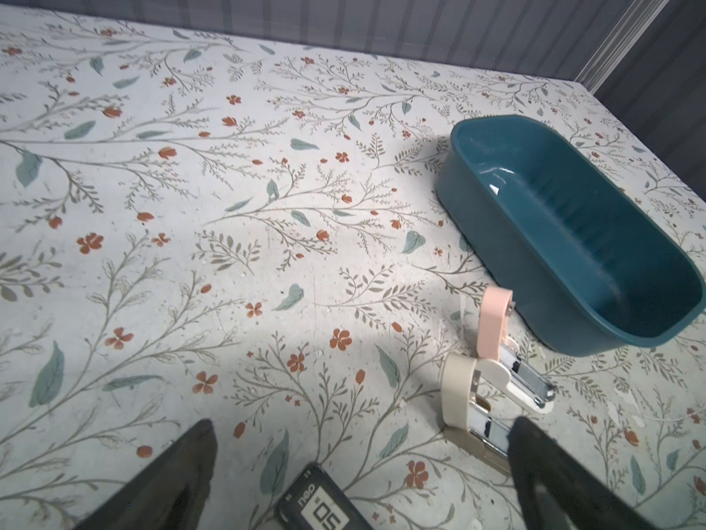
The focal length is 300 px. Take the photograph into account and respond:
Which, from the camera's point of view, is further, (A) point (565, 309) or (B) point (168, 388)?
(A) point (565, 309)

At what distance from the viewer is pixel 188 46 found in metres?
0.39

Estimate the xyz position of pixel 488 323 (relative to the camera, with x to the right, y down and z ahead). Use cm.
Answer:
(9.2, 3.7, 19.8)

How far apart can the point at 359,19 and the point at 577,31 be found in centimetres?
45.9

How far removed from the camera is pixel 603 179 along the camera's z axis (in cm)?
30.7

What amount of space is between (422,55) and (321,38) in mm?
193

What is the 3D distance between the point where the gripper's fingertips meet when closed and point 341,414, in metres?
0.12

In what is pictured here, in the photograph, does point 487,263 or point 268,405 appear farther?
point 487,263

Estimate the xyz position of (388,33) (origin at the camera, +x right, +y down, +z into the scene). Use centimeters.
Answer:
(6.4, -37.6, 51.5)

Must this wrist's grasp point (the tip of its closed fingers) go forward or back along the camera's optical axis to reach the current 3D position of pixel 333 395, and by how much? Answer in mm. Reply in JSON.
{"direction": "forward", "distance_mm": 111}

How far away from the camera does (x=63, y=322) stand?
19.6 cm

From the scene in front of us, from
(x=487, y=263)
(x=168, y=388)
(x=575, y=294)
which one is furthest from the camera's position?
(x=487, y=263)

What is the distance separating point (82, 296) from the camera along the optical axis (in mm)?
207

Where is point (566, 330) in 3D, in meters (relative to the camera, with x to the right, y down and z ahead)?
(0.170, 0.048, 0.230)

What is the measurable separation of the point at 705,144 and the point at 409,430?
73.4 centimetres

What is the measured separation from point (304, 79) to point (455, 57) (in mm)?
346

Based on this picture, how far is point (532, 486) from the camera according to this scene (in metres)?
0.08

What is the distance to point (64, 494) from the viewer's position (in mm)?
156

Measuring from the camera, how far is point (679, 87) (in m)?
0.54

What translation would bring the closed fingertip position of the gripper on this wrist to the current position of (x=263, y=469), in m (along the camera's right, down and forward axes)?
(-0.055, 0.062, 0.082)

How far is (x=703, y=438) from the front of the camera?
0.25 m

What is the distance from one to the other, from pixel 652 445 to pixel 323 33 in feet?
2.07

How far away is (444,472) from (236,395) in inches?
5.66

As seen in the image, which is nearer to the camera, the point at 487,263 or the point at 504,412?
the point at 504,412

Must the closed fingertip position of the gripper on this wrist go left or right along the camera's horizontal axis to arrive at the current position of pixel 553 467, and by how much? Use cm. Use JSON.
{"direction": "right", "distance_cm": 4.7}

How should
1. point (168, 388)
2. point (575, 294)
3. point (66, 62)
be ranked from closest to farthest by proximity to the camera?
point (168, 388) → point (575, 294) → point (66, 62)

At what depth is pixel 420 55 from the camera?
558 millimetres
